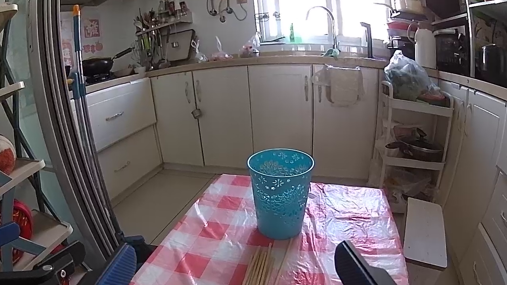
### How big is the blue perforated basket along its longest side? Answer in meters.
0.19 m

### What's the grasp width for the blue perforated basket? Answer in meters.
0.11 m

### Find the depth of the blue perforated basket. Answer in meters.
0.44 m

